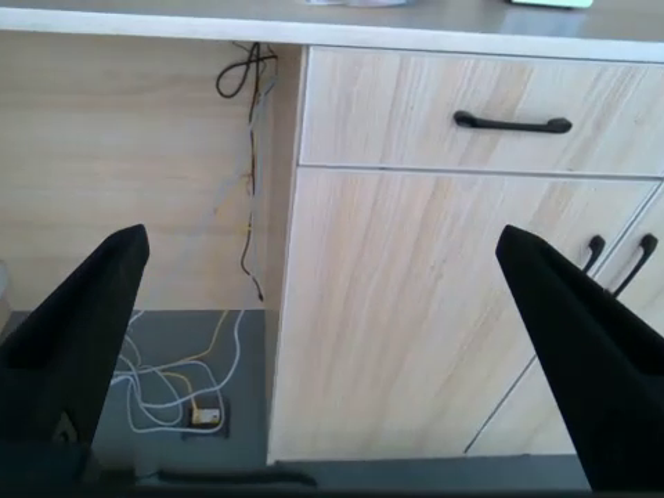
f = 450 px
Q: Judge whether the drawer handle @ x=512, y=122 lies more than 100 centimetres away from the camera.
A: nope
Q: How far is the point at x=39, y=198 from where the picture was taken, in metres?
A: About 1.006 metres.
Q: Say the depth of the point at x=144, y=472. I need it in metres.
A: Roughly 0.992 metres from the viewpoint.
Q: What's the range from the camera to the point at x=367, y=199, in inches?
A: It's 21.4 inches away.
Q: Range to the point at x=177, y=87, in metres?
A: Roughly 0.900 metres.
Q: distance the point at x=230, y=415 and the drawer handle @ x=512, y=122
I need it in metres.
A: About 0.928 metres apart.
